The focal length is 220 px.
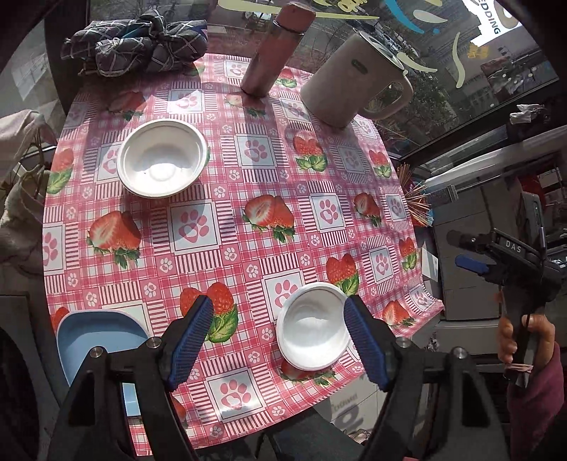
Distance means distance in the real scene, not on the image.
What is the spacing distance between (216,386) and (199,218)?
245mm

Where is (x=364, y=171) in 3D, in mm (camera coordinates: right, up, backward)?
(213, 174, -488)

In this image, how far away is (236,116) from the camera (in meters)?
0.36

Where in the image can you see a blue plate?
(95, 337)

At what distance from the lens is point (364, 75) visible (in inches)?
12.72

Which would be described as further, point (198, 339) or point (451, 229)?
point (451, 229)

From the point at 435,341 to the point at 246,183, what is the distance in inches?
80.54

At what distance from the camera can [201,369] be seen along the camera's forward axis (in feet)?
0.83

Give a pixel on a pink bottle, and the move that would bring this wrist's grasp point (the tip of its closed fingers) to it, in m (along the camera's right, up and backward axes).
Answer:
(272, 56), offset (-0.010, 0.379, -0.167)

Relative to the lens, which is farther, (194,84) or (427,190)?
(427,190)

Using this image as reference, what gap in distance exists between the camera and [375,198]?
1.582 feet

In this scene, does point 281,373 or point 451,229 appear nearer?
point 281,373

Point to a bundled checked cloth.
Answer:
[138,43]

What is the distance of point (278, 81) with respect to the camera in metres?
0.44

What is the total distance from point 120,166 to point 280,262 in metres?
0.28

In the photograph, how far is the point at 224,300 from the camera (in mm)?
290

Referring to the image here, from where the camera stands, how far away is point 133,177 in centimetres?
25.7

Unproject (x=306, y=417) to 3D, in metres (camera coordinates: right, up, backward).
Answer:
(0.055, -0.342, -0.320)

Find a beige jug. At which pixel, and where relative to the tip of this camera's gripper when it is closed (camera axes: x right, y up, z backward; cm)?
(350,84), offset (15.5, 37.0, -22.8)

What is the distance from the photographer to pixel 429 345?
1.41 m

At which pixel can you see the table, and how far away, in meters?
(248, 248), 0.323 meters

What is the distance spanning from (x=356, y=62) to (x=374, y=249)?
405 mm
